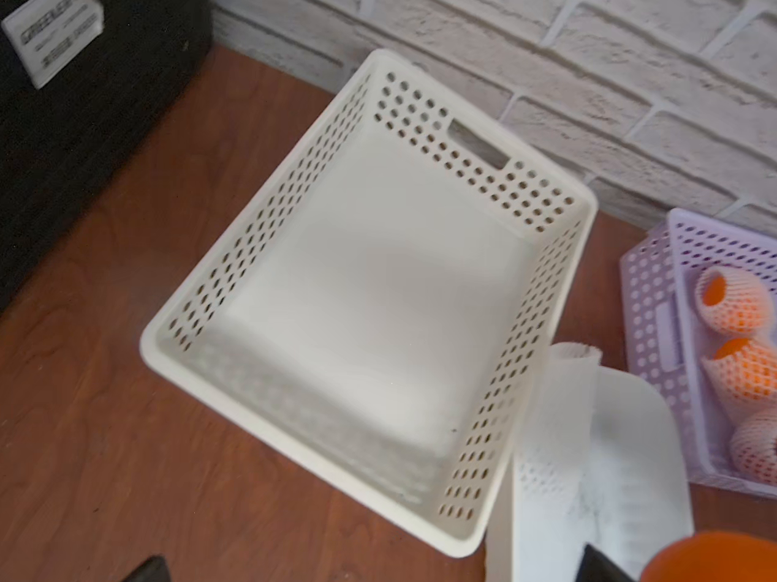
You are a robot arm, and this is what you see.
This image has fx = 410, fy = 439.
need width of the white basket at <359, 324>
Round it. approx. 0.26 m
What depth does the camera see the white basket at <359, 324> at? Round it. approx. 0.39 m
